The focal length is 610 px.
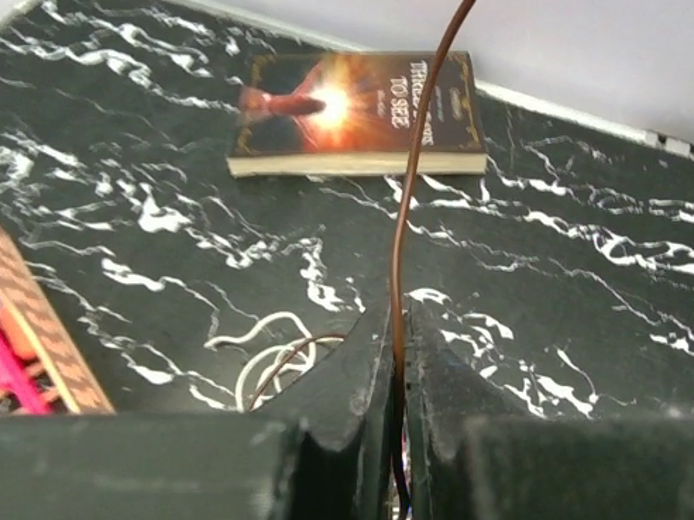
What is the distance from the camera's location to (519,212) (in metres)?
0.476

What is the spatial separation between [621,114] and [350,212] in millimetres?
281

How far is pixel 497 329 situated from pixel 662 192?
19.3 cm

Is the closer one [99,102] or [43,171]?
[43,171]

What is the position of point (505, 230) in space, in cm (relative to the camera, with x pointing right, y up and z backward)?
(12.4, 2.3, -46.7)

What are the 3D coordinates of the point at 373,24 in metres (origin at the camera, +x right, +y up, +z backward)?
(0.027, 0.235, -0.601)

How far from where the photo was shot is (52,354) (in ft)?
1.214

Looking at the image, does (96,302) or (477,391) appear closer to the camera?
(477,391)

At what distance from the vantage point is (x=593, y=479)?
0.031m

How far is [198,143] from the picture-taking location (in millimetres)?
534

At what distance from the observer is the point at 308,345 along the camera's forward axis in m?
0.420

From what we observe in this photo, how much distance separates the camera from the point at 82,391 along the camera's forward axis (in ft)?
1.232

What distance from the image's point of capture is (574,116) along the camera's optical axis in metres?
0.532

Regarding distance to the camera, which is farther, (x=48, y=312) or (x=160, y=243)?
(x=160, y=243)

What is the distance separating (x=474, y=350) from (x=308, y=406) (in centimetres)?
34.8

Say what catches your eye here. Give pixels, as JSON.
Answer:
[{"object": "brown cable", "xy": [423, 109]}]

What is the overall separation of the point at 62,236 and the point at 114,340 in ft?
0.352

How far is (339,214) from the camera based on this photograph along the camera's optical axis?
48.4 cm
